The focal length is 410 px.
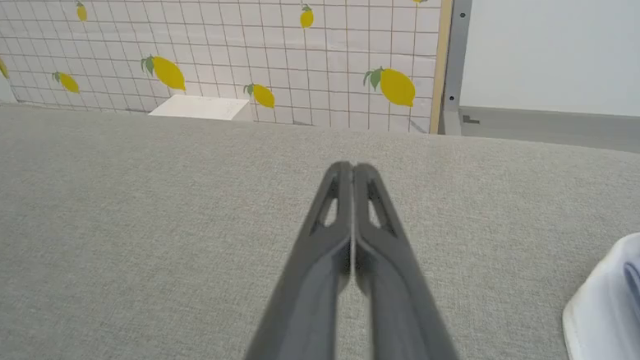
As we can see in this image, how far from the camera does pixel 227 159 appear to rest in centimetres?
41.6

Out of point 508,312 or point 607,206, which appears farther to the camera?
point 607,206

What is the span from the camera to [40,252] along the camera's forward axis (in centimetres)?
31.8

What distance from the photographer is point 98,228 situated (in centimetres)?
33.7

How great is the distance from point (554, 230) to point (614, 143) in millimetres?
959

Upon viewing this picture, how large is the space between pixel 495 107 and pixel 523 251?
887 mm

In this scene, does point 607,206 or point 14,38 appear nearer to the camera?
point 607,206

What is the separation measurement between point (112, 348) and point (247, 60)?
2.687 ft

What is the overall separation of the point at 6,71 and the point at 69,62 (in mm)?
252

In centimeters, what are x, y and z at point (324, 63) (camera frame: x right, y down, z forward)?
(1.4, -27.1, 92.6)

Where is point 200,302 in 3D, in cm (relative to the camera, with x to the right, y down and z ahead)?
(-7.6, 7.9, 27.6)

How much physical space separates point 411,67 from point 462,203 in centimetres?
60.7

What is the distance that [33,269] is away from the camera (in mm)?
306

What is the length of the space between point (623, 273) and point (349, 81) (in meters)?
0.754

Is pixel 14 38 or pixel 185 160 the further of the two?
pixel 14 38

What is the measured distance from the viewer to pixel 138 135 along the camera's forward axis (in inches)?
18.45

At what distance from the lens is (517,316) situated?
0.835 ft

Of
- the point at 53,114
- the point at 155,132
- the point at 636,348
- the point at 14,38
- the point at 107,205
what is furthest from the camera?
the point at 14,38

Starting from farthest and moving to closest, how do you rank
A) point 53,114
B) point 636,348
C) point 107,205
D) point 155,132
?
point 53,114 → point 155,132 → point 107,205 → point 636,348

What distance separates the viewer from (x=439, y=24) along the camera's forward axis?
0.806m

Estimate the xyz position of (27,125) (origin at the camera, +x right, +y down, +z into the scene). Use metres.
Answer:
(-0.362, -0.068, 0.509)

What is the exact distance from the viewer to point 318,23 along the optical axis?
2.864ft

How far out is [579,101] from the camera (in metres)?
1.009
